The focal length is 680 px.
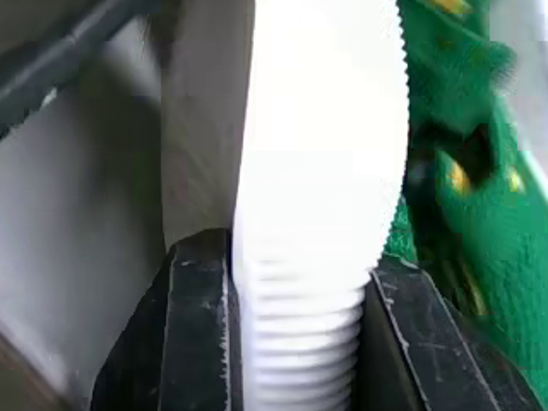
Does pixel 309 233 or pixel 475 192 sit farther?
pixel 475 192

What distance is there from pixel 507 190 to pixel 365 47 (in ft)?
0.196

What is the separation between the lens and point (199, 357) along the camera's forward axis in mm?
66

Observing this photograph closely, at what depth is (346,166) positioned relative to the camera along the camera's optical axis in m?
0.080

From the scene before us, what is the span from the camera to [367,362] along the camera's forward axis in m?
0.077

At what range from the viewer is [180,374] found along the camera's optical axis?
0.212ft

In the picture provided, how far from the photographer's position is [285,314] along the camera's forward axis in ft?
0.255

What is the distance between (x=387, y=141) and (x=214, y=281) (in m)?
0.027

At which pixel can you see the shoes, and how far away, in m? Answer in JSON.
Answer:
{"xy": [295, 197], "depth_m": 0.078}

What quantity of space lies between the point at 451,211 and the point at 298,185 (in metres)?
0.059

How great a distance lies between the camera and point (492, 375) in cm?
7.0

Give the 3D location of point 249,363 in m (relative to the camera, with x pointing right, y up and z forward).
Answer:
(-0.003, -0.018, 0.078)

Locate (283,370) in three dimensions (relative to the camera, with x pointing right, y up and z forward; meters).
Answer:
(0.001, -0.019, 0.078)

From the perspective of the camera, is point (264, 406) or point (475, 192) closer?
point (264, 406)

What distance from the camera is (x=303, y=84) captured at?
8.0 cm

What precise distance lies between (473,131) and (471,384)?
7.3 centimetres

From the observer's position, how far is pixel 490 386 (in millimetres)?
68
